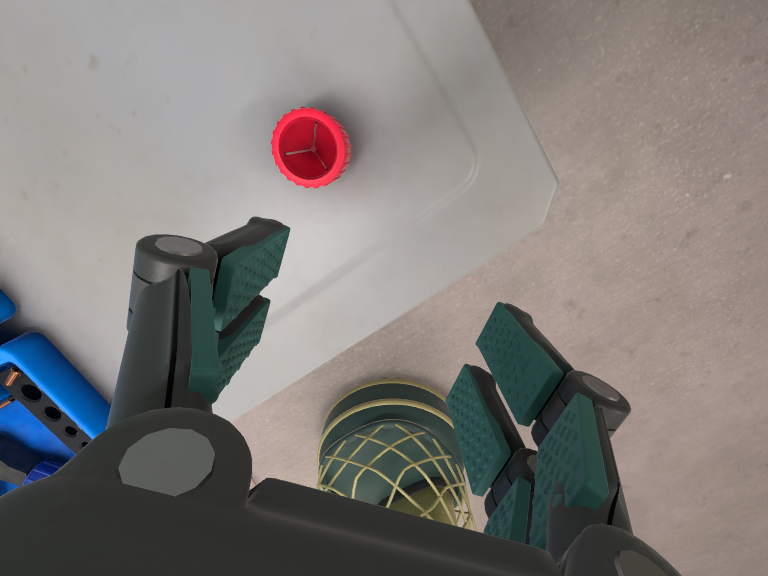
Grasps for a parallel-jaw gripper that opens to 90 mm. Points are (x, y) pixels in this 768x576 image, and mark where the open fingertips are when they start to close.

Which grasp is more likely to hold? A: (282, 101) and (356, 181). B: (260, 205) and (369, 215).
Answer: A

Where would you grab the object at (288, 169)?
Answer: [[312, 94], [319, 198]]

